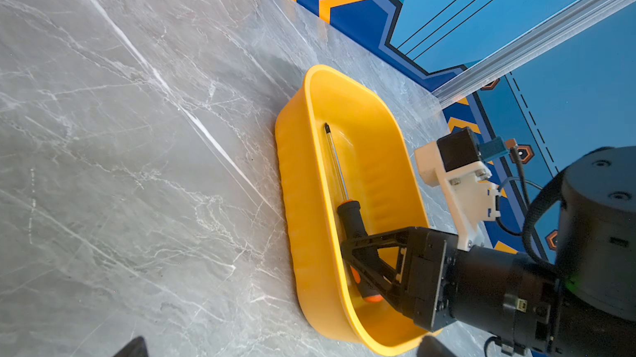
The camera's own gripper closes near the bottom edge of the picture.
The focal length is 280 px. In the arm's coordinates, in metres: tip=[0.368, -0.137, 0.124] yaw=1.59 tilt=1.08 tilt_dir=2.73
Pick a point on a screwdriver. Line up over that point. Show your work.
Screwdriver: pixel (348, 211)
Going straight down, the gripper lands at: (174, 351)
Offset right in the picture ≈ 0.162 m
Offset up in the picture ≈ 0.125 m
Picture right, in the arm's axes = (cos(yaw), sin(yaw)) = (cos(1.59), sin(1.59)) = (-0.019, 1.000)
Picture up, in the arm's axes = (-sin(yaw), cos(yaw)) = (-1.000, -0.019)
Move = offset right × picture right + offset up × picture up = 0.162 × (-0.019, 1.000) + 0.125 × (-1.000, -0.019) = (-0.128, 0.160) m
Target = tip + move = (0.368, -0.137) + (-0.128, 0.160) = (0.240, 0.023) m
Distance to move = √((-0.128)² + 0.160²) = 0.205 m
Lined up before the move (within 0.02 m)? 0.205 ≥ 0.02, so no
